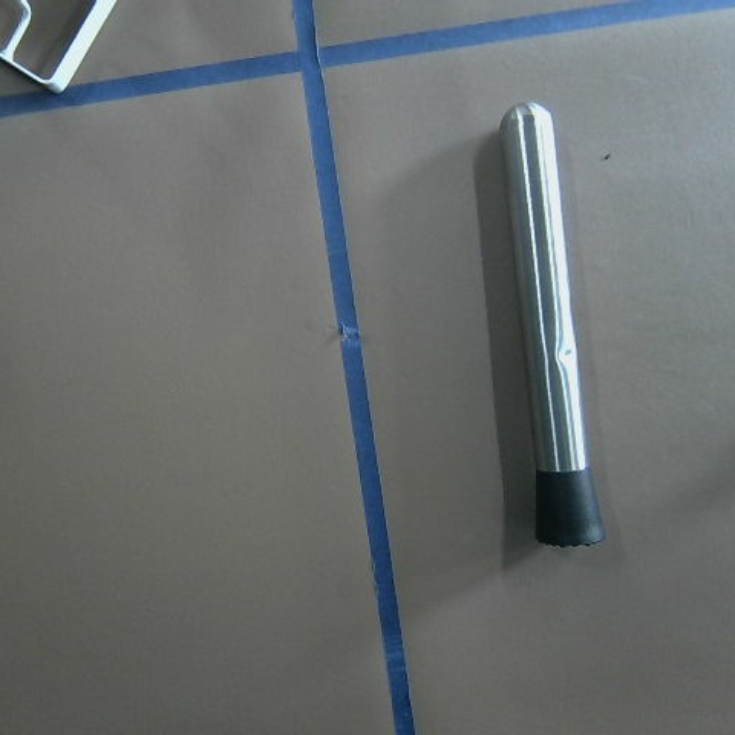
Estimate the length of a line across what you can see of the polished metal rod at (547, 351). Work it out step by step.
Real size ≈ 20.7 cm
Opposite edges: (517, 106), (571, 543)
Size in pixels = √((571 - 517)² + (543 - 106)²) = 440 px
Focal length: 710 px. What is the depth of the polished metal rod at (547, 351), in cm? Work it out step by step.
Depth = focal length × real size / size in pixels = 710 × 20.7 / 440 = 33.4 cm
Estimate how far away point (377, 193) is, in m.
0.349
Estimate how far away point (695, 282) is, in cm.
35.1
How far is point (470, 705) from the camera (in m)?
0.366
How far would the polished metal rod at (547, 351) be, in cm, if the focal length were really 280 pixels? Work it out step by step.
Depth = focal length × real size / size in pixels = 280 × 20.7 / 440 = 13.2 cm
